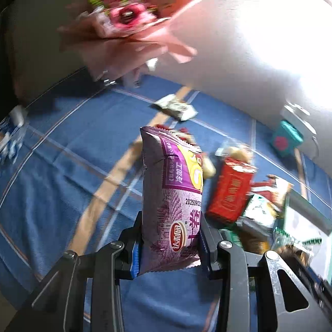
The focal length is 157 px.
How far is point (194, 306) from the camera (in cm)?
16.7
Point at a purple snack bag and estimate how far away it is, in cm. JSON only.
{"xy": [172, 194], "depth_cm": 9.1}
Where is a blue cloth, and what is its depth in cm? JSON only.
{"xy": [49, 179], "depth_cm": 22.3}
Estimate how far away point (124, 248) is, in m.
0.078
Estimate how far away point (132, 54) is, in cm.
24.9
